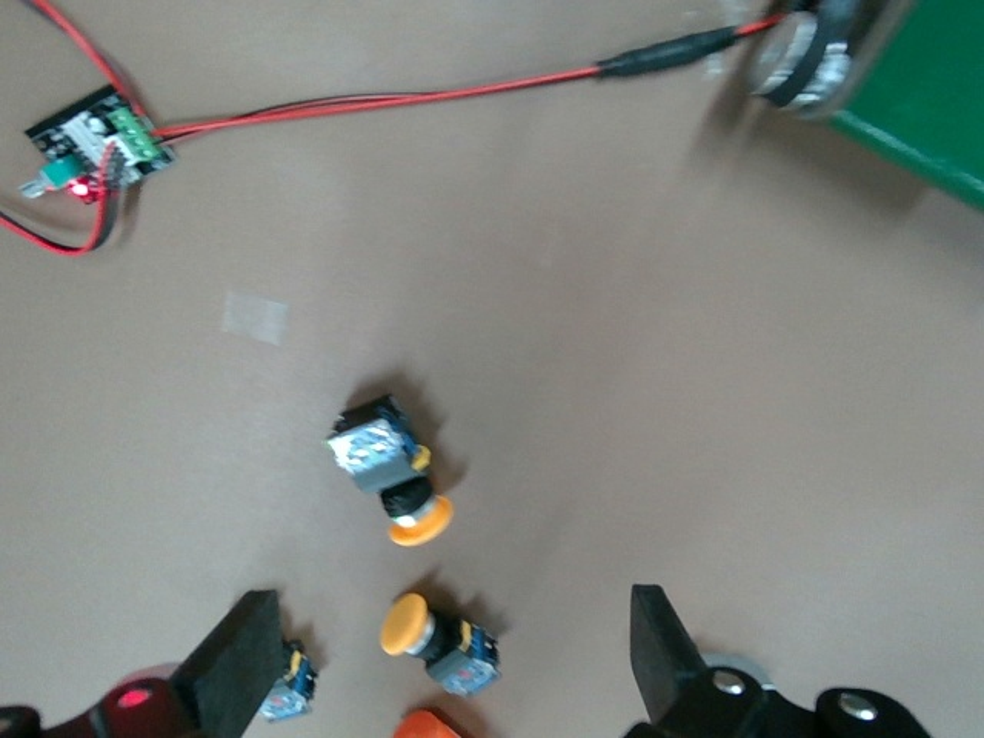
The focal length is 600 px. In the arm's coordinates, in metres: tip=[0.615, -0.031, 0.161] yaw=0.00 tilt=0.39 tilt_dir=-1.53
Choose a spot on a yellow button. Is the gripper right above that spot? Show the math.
Yellow button: pixel (405, 626)
Spot straight below the gripper: (470, 348)
Gap right in the image ≈ -0.047 m
Gap up in the image ≈ -0.176 m
Image right, in the arm's axes = (cos(yaw), sin(yaw)) = (cos(0.00), sin(0.00)) = (1.000, 0.000)
Image up, in the arm's axes = (-sin(yaw), cos(yaw)) = (0.000, 1.000)
Move = gap right · image right + gap up · image up = -0.047 · (1.000, 0.000) + (-0.176) · (0.000, 1.000) = (-0.047, -0.176) m
Goal = tip + move = (0.615, -0.031) + (-0.047, -0.176) = (0.568, -0.207) m
Distance to move = √((-0.047)² + (-0.176)²) = 0.182 m
Lined up (within 0.02 m)? 0.182 ≥ 0.02, so no
